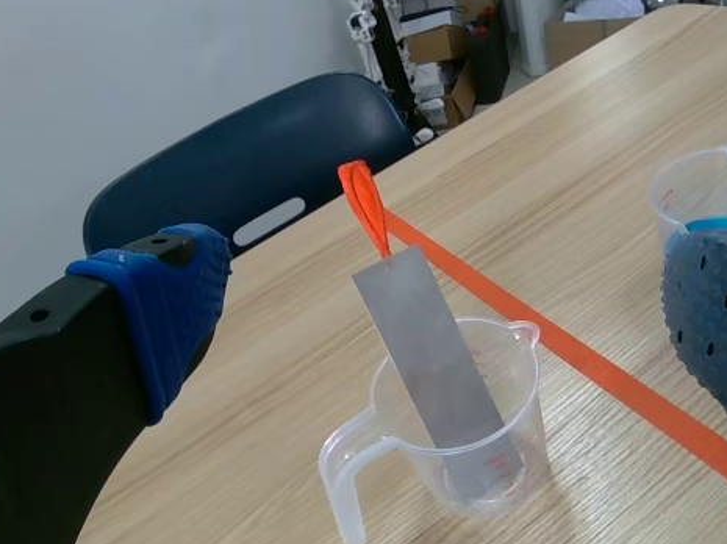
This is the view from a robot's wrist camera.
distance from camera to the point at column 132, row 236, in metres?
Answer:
Somewhere near 0.753 metres.
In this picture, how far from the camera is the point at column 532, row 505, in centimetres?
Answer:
The camera is 35.1 centimetres from the point at column 532, row 505.
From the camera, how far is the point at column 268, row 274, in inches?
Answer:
It's roughly 24.7 inches from the lens.
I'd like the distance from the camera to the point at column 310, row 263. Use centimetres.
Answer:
61.7 centimetres from the camera.
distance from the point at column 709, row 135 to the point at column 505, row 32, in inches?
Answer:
Just about 89.0 inches.
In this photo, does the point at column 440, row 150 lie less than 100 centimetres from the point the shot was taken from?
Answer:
Yes
